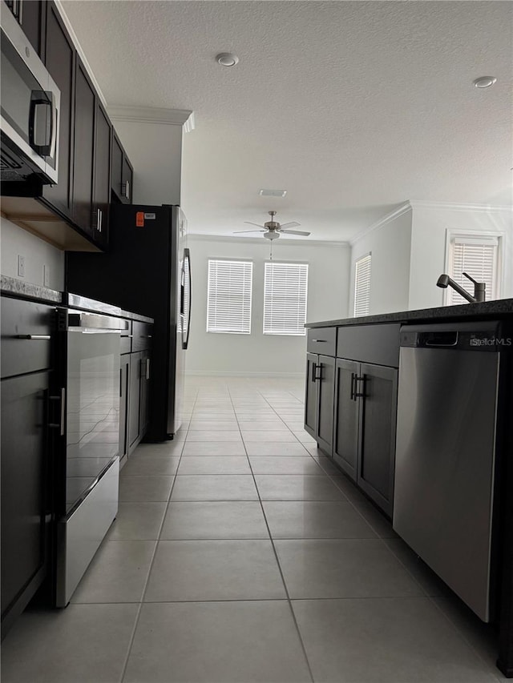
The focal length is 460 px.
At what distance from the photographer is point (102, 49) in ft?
9.96

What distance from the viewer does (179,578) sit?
60.1 inches

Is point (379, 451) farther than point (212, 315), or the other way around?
point (212, 315)

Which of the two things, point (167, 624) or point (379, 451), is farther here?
point (379, 451)

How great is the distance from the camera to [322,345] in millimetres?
3076

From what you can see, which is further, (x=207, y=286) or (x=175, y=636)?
(x=207, y=286)

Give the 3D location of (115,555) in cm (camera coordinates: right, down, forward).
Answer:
(-51, 78, 167)

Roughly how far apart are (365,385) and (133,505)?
1230 mm

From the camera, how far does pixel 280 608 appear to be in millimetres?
1378

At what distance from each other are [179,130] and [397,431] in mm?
3375

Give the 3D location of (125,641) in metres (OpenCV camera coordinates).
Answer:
(-0.34, 0.78, 1.20)

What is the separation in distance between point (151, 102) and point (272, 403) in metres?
3.49

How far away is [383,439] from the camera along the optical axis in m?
1.93

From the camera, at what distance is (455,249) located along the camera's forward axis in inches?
255

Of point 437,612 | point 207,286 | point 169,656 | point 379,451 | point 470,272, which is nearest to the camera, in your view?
point 169,656

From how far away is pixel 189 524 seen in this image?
6.44 ft

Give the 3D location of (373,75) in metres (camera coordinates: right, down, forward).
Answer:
(0.84, -1.90, 3.30)

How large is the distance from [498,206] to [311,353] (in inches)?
182

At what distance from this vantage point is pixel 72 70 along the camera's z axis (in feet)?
7.72

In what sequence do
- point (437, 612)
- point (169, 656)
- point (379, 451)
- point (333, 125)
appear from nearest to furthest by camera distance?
1. point (169, 656)
2. point (437, 612)
3. point (379, 451)
4. point (333, 125)

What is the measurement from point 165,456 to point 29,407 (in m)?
1.99

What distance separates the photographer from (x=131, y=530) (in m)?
1.89

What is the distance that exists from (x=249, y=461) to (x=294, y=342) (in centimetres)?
624
